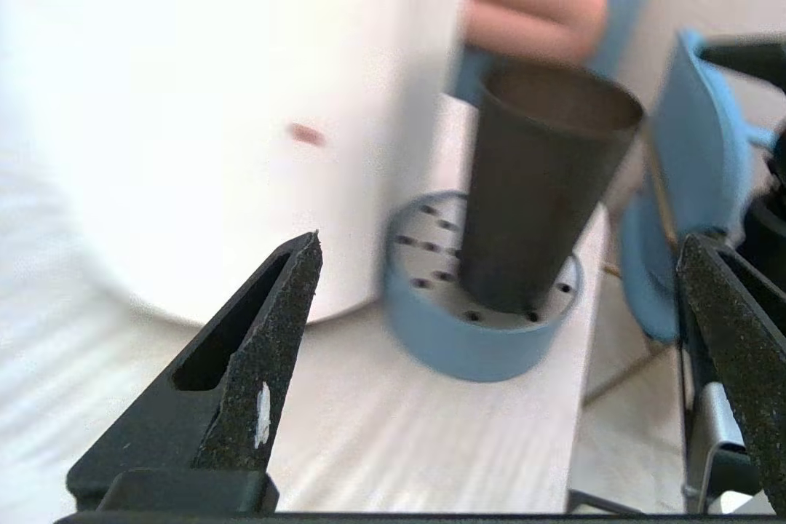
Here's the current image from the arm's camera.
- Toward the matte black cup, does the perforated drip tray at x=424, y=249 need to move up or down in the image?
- up
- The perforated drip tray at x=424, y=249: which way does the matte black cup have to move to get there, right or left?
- left
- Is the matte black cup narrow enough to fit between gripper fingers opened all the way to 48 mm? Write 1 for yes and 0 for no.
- 0
